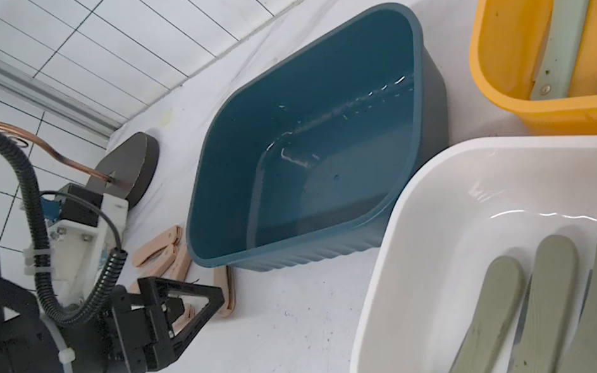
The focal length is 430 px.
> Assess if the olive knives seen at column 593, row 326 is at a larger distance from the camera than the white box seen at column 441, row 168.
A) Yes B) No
B)
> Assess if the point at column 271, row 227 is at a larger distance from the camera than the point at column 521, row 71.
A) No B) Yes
B)
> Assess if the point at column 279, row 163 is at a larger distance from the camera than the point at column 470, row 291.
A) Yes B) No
A)
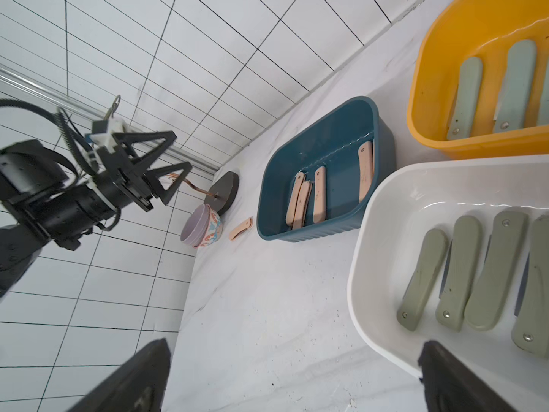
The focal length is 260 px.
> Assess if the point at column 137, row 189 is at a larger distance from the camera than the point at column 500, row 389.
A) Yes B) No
A)
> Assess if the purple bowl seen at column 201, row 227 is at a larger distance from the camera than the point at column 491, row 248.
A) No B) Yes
B)
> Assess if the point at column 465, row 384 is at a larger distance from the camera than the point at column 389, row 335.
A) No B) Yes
A)
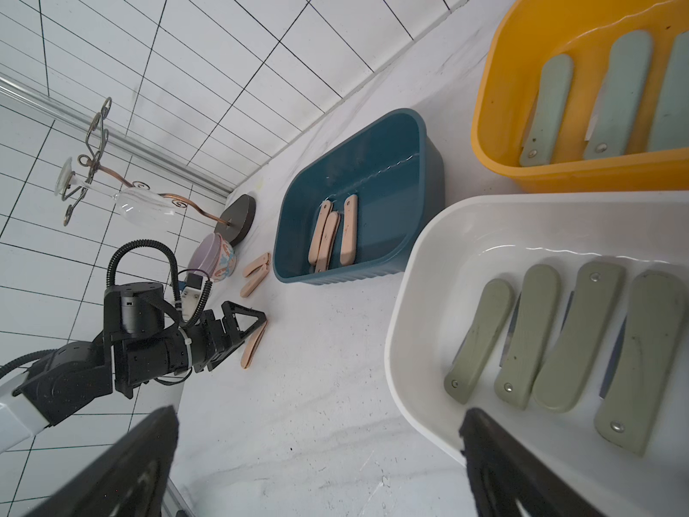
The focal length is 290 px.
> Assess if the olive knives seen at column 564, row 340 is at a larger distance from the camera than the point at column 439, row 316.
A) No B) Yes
A)
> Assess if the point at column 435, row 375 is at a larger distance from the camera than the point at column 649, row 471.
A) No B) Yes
B)
